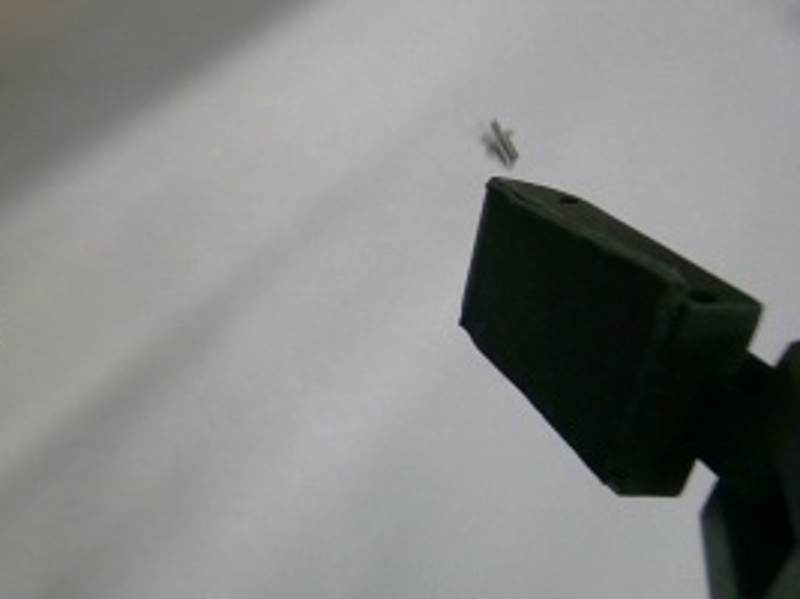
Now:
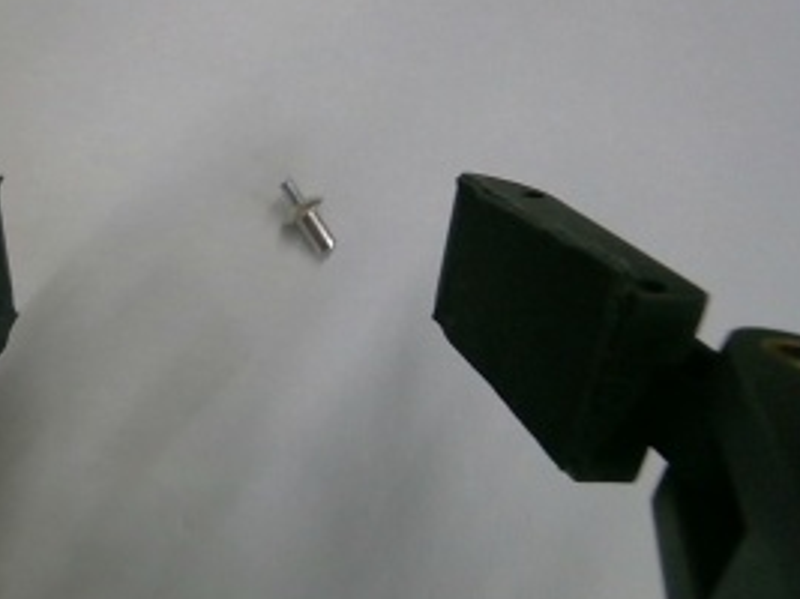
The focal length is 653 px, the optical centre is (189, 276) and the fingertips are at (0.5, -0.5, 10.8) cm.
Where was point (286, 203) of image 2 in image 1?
[492, 130]
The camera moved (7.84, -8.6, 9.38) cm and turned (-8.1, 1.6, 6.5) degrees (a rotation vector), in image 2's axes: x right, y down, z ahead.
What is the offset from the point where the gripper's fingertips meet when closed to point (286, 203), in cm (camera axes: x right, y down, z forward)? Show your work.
Same point in image 1: (492, 130)
Lens distortion: small
With the camera's turn undone = (492, 130) rotated by (8.1, -1.6, -6.5) degrees = (459, -2)
Shift in y = -2 - 203 = -205 px
Pixels from centre = -2 - 276 = -278 px
Depth = (focal length * move down - pixels from centre * move ahead) / shift = (653 * (-8.6) - (-278) * 9.38) / (-205) = (-5615.8 - (-2607.64)) / (-205) = -3008.16 / (-205) = 14.7 cm
Right of the camera = (x - centre x) * depth / focal length = (286 - 189) * 14.7 / 653 = 2.2 cm
Down from the camera = (y - centre y) * depth / focal length = (203 - 276) * 14.7 / 653 = -1.6 cm
Offset = (right, down, depth) - fingertips = (2.2, -1.6, 14.7) - (0.5, -0.5, 10.8) = (1.7, -1.1, 3.9) cm
If I closed now, would that point be between the fingertips? no
